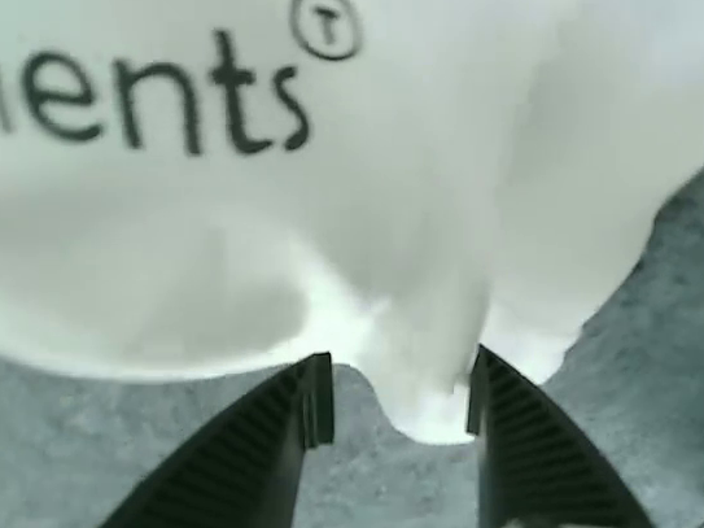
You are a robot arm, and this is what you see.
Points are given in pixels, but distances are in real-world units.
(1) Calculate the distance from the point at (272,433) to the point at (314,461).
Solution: 4.5 cm
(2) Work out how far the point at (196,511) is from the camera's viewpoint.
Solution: 10.6 cm
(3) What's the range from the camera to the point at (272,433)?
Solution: 12.8 cm
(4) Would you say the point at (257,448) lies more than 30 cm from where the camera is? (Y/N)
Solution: N
